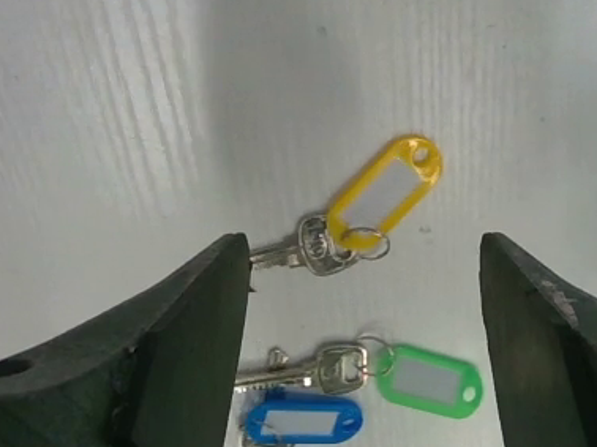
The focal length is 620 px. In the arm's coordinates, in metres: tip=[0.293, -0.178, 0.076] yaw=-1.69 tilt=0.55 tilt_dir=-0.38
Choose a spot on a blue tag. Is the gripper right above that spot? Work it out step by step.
Blue tag: pixel (292, 419)
Going straight down, the gripper lands at: (332, 155)
Offset right in the picture ≈ -0.018 m
Offset up in the picture ≈ -0.109 m
Picture right, in the arm's axes = (cos(yaw), sin(yaw)) = (cos(-1.69), sin(-1.69)) = (-0.119, -0.993)
Picture up, in the arm's axes = (-sin(yaw), cos(yaw)) = (0.993, -0.119)
Move = offset right * picture right + offset up * picture up = -0.018 * (-0.119, -0.993) + (-0.109) * (0.993, -0.119) = (-0.106, 0.031) m
Goal = tip + move = (0.293, -0.178) + (-0.106, 0.031) = (0.187, -0.147) m
Distance to move = sqrt((-0.106)^2 + 0.031^2) = 0.110 m
Lined up (within 0.02 m)? 0.110 >= 0.02, so no
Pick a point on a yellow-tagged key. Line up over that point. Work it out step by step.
Yellow-tagged key: pixel (373, 204)
Going straight down, the gripper lands at: (332, 155)
Offset right in the picture ≈ 0.014 m
Offset up in the picture ≈ -0.019 m
Picture right, in the arm's axes = (cos(yaw), sin(yaw)) = (cos(-1.69), sin(-1.69)) = (-0.119, -0.993)
Picture up, in the arm's axes = (-sin(yaw), cos(yaw)) = (0.993, -0.119)
Move = offset right * picture right + offset up * picture up = 0.014 * (-0.119, -0.993) + (-0.019) * (0.993, -0.119) = (-0.021, -0.012) m
Goal = tip + move = (0.293, -0.178) + (-0.021, -0.012) = (0.272, -0.190) m
Distance to move = sqrt((-0.021)^2 + (-0.012)^2) = 0.024 m
Already lined up (within 0.02 m)? 0.024 >= 0.02, so no
